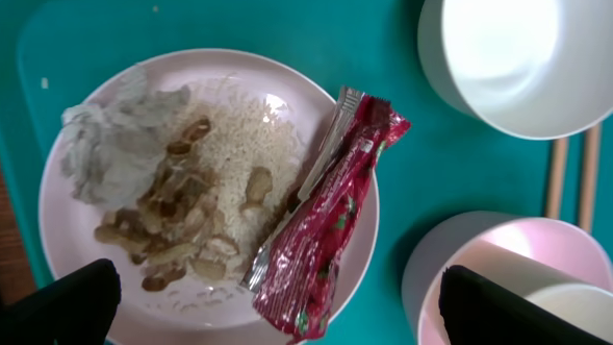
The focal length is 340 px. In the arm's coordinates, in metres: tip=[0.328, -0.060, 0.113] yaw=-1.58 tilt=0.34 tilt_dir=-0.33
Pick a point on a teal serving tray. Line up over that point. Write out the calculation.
Teal serving tray: at (70, 23)
Where the gripper would land: (260, 196)
Offset right in the image ≈ -0.103 m
Offset up in the image ≈ 0.093 m
Image right, in the arm's axes = (cos(yaw), sin(yaw)) = (cos(-1.58), sin(-1.58)) = (-0.009, -1.000)
Image up, in the arm's axes = (-sin(yaw), cos(yaw)) = (1.000, -0.009)
Move = offset right × image right + offset up × image up = -0.103 × (-0.009, -1.000) + 0.093 × (1.000, -0.009) = (0.094, 0.102) m
New position = tip + move = (0.328, -0.060) + (0.094, 0.102) = (0.422, 0.042) m
Distance to move = √(0.094² + 0.102²) = 0.139 m
Lined up before moving (within 0.02 m)? 0.139 ≥ 0.02, so no
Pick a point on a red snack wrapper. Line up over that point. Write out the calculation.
Red snack wrapper: at (292, 301)
Where the gripper would land: (260, 196)
Offset right in the image ≈ 0.015 m
Offset up in the image ≈ -0.047 m
Image right, in the arm's axes = (cos(yaw), sin(yaw)) = (cos(-1.58), sin(-1.58)) = (-0.009, -1.000)
Image up, in the arm's axes = (-sin(yaw), cos(yaw)) = (1.000, -0.009)
Move = offset right × image right + offset up × image up = 0.015 × (-0.009, -1.000) + (-0.047) × (1.000, -0.009) = (-0.047, -0.015) m
New position = tip + move = (0.328, -0.060) + (-0.047, -0.015) = (0.281, -0.075) m
Distance to move = √((-0.047)² + (-0.015)²) = 0.049 m
Lined up before moving (within 0.02 m)? 0.049 ≥ 0.02, so no
